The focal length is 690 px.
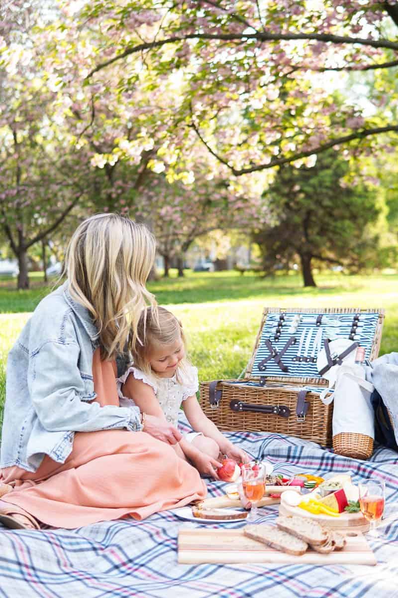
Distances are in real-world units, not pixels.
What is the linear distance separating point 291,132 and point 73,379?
17.7 feet

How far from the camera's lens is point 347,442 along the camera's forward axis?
351 cm

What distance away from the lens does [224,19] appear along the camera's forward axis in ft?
20.1

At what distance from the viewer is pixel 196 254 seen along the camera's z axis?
1580 inches

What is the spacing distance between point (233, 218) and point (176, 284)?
3.18 metres

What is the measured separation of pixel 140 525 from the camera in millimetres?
2471

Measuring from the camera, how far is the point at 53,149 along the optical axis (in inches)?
705

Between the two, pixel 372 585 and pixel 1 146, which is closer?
pixel 372 585

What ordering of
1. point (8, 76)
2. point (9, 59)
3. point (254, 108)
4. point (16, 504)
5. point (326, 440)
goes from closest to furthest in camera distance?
point (16, 504), point (326, 440), point (9, 59), point (254, 108), point (8, 76)

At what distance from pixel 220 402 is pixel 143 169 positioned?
10.1 meters

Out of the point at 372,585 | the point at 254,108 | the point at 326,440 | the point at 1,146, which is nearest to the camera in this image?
the point at 372,585

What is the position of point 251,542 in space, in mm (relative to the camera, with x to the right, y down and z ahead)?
(175, 803, 2275)

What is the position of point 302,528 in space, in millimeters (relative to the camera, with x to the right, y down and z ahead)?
(339, 754, 2266)

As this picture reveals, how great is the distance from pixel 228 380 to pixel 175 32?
11.2 feet

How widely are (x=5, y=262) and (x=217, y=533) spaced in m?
49.0

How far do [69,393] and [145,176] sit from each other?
12.3 metres

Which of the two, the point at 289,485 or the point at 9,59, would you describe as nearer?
the point at 289,485

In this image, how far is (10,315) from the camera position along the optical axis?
886 centimetres

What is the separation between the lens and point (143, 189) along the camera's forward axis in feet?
46.1

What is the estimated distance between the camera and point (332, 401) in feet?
12.4

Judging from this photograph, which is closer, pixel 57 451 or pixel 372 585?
pixel 372 585

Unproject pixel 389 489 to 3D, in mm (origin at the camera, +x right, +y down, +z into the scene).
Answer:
(830, 830, 3010)

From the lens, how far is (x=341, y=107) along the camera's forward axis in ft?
26.2
